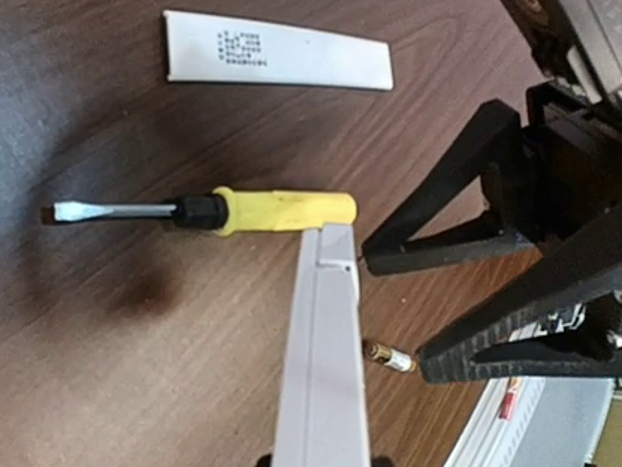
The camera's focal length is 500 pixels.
1. Which has the lower depth value, pixel (x=503, y=108) or pixel (x=491, y=407)?
Pixel (x=503, y=108).
2. Quick check: how far is pixel (x=512, y=371) from pixel (x=510, y=425)? (Unit: cm)
36.3 cm.
3. Between pixel (x=229, y=222) and pixel (x=27, y=373), which is nearer the lens?
Pixel (x=27, y=373).
4. closest to cam between pixel (x=510, y=425) and pixel (x=208, y=380)?
Pixel (x=208, y=380).
5. distance from camera to pixel (x=512, y=371)? (Unit: cm)
14.7 cm.
